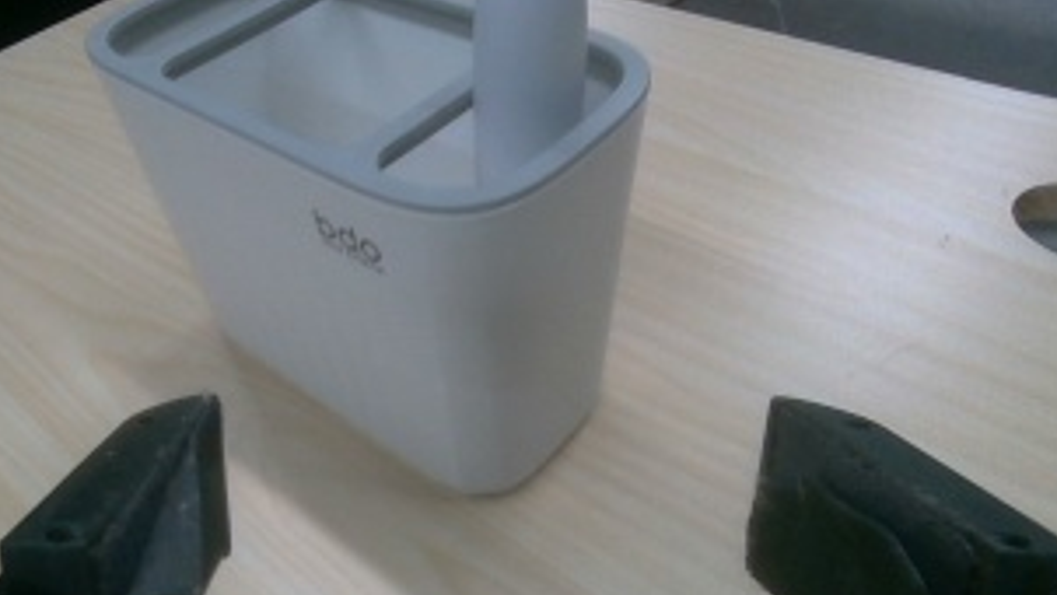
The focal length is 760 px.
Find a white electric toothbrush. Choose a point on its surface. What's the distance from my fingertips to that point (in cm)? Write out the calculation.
Where the fingertips would meet: pixel (478, 432), depth ≈ 11.2 cm
White electric toothbrush: pixel (509, 124), depth ≈ 16.0 cm
Ahead = object depth - fingertip depth = 16.0 - 11.2 = 4.8 cm
Right of the fingertips ≈ 1.0 cm
Down from the fingertips ≈ -6.2 cm
Distance = √(ahead² + right² + down²) = √(4.8² + 1.0² + (-6.2)²) = 7.9 cm
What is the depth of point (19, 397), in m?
0.28
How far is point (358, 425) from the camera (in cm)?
24.7
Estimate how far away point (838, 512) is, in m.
0.08
